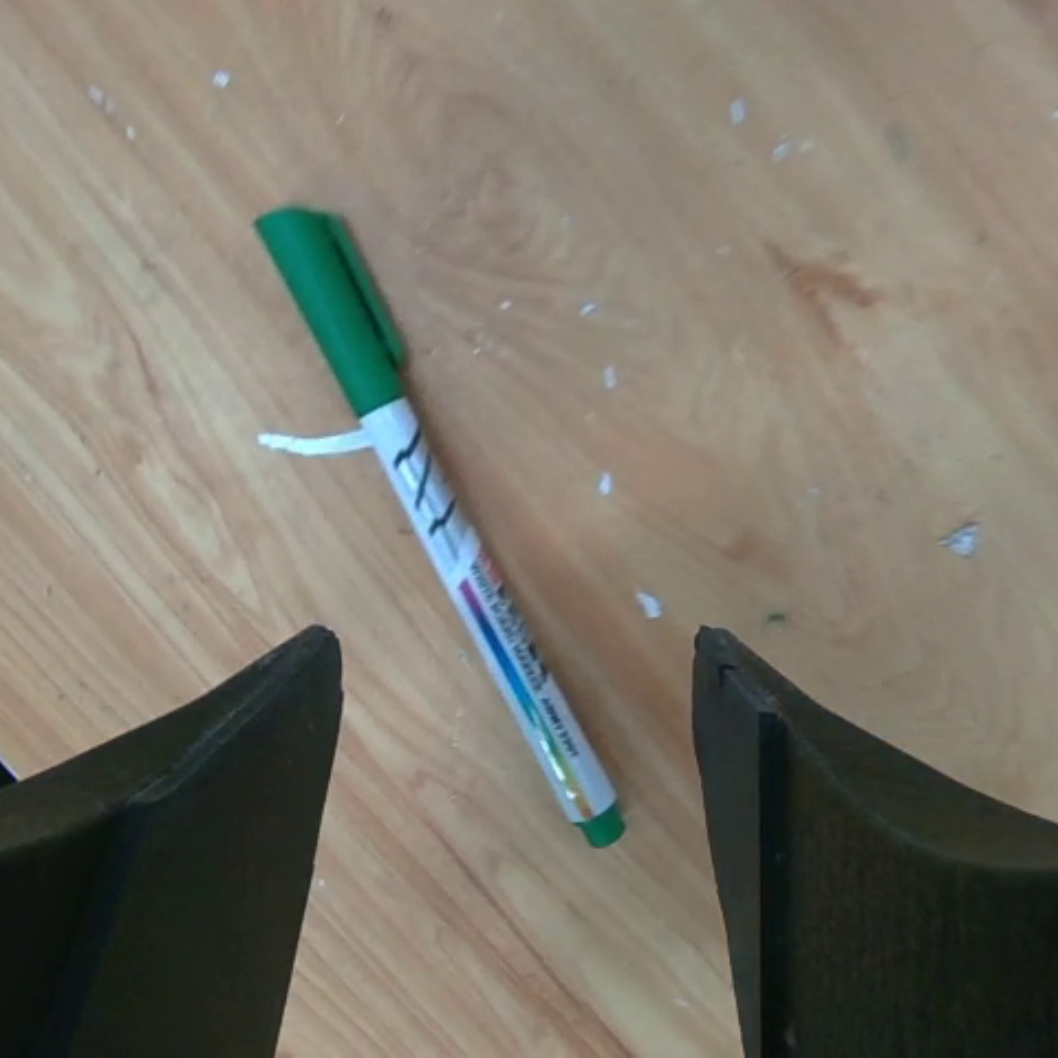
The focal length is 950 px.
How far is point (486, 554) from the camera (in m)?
0.195
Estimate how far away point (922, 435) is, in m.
0.184
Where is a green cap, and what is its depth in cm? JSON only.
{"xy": [311, 247], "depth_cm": 18.0}
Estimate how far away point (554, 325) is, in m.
0.186
